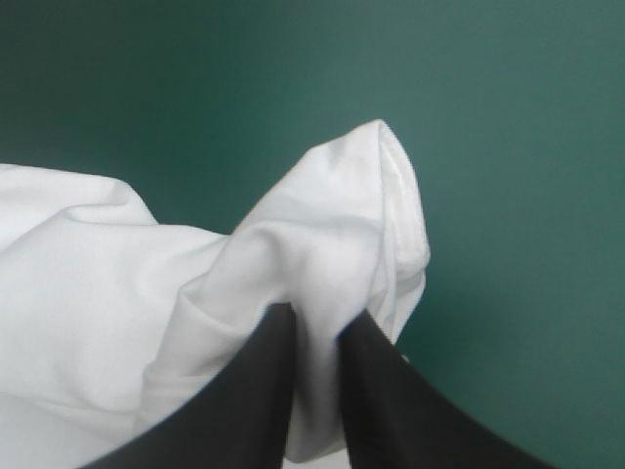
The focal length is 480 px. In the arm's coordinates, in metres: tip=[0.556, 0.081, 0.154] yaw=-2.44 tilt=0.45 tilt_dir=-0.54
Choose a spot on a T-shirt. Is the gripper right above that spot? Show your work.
T-shirt: pixel (322, 245)
Going straight down, the gripper lands at: (317, 338)
Offset right in the image ~ 0.003 m
Offset up in the image ~ 0.024 m
Image right, in the arm's axes = (cos(yaw), sin(yaw)) = (cos(-2.44), sin(-2.44)) = (-0.764, -0.645)
Image up, in the arm's axes = (-sin(yaw), cos(yaw)) = (0.645, -0.764)
Move = offset right * image right + offset up * image up = 0.003 * (-0.764, -0.645) + 0.024 * (0.645, -0.764) = (0.013, -0.020) m
Target = tip + move = (0.556, 0.081) + (0.013, -0.020) = (0.569, 0.061) m
Distance to move = sqrt(0.013**2 + (-0.020)**2) = 0.024 m
Lined up (within 0.02 m)? 0.024 >= 0.02, so no
